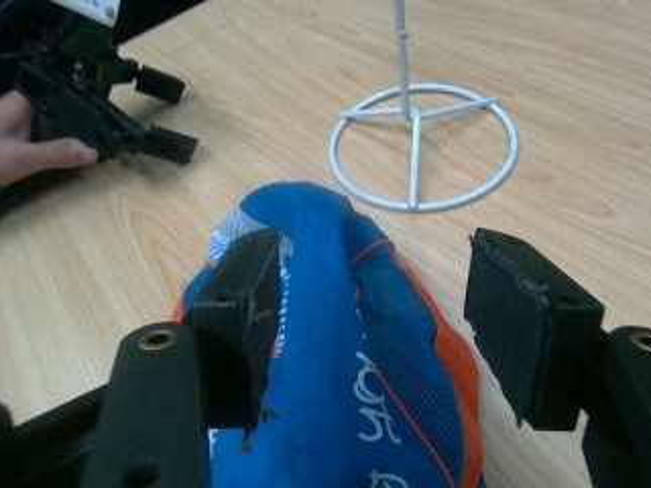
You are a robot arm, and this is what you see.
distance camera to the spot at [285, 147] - 14.2 inches
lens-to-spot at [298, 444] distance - 4.8 inches
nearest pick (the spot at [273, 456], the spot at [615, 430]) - the spot at [615, 430]
